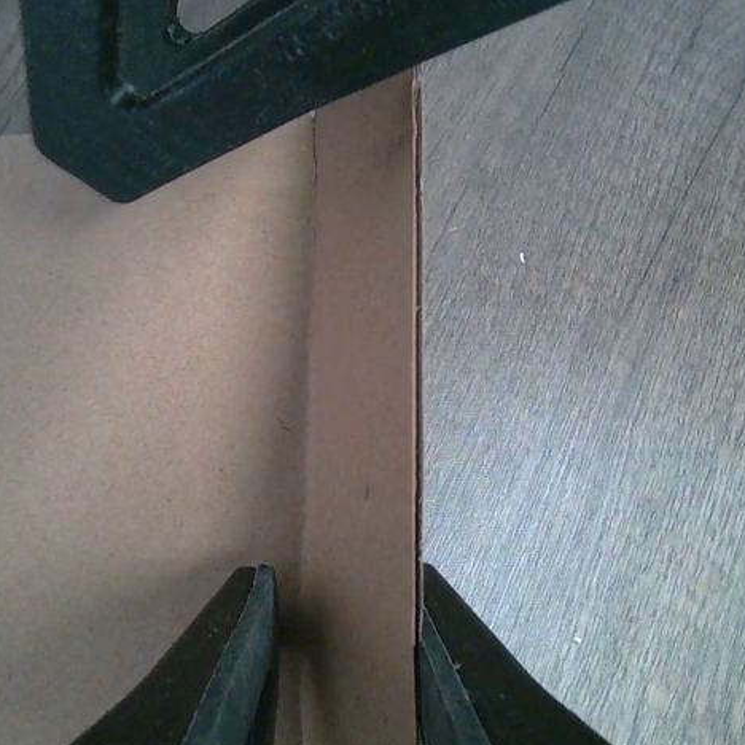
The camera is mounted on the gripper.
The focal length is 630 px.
The box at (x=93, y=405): nearer than 0.03 m to the end effector's fingertips?
Options: Yes | No
Answer: No
